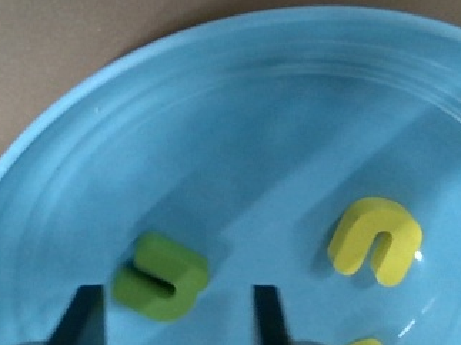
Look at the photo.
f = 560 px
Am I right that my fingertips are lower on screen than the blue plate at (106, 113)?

Yes

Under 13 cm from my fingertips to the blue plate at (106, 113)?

Yes

